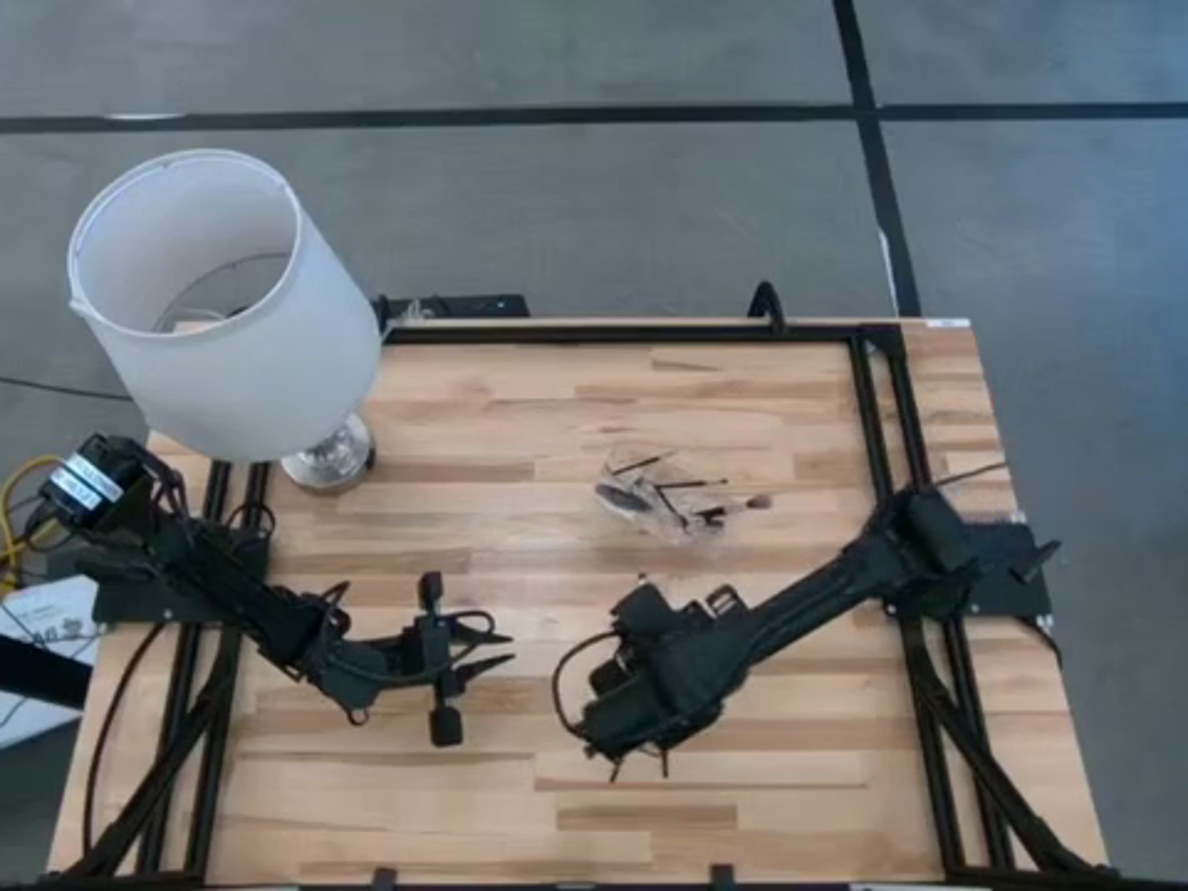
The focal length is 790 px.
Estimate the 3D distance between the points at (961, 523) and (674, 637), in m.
0.265
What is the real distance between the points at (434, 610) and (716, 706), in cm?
35.2
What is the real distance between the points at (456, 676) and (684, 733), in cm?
28.0
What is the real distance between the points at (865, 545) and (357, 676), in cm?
47.2
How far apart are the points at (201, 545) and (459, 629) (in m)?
0.286
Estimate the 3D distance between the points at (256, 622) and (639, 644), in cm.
38.1
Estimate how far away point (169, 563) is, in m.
0.677
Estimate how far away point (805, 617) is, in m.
0.646
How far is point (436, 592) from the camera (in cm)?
86.1
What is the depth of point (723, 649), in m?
0.657
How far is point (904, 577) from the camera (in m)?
0.630
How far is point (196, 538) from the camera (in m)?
0.689
